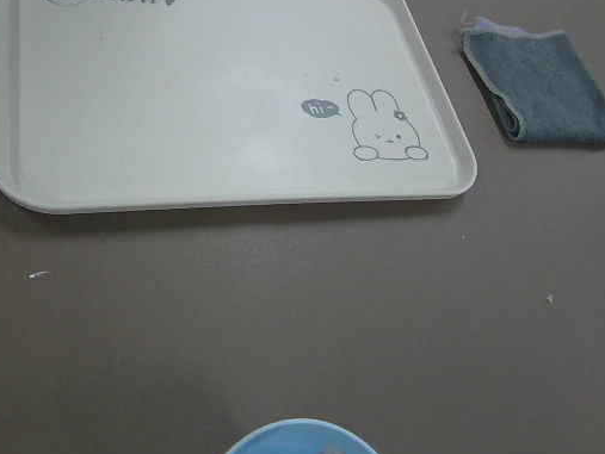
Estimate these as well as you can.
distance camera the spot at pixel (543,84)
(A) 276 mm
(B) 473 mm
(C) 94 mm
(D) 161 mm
(B)

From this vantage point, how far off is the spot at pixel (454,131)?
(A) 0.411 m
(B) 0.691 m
(A)

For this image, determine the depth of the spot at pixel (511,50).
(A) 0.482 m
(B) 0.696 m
(A)

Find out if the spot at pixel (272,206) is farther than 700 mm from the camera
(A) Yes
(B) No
(B)

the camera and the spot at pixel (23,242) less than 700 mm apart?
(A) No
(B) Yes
(B)

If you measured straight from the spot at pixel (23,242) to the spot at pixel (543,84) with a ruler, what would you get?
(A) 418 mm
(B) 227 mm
(A)

